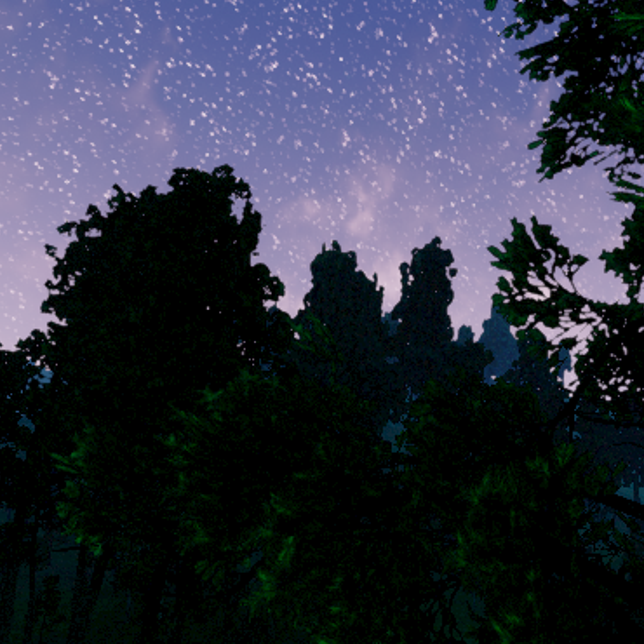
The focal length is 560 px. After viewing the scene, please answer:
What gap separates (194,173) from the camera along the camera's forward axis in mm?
26874

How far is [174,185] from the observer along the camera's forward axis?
36.8m

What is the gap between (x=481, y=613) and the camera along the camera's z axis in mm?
70247

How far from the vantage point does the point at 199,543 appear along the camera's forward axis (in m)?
3.61

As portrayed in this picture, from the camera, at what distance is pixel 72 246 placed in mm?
60554

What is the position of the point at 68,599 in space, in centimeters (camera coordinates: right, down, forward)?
(-3068, 3468, 7425)

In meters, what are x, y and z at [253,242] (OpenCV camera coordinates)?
(-3.03, -3.83, 27.63)

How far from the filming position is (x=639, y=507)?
12.4 feet

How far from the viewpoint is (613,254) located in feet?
18.9

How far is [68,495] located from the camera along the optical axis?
4.68 meters

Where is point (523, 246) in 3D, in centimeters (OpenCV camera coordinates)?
(177, -66, 464)

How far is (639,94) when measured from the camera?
192cm
